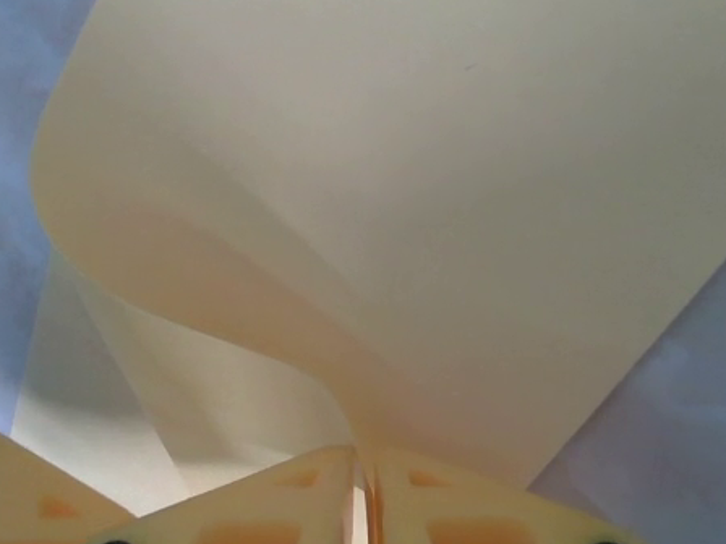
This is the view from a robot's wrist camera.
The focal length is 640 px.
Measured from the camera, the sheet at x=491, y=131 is 0.077 meters away.
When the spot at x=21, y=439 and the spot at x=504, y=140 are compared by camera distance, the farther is the spot at x=21, y=439.
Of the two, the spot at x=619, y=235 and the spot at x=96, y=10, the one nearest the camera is the spot at x=619, y=235.
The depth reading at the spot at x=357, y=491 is 0.101 meters.
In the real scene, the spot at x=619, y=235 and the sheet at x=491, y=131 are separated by 0.019 meters, point to point.
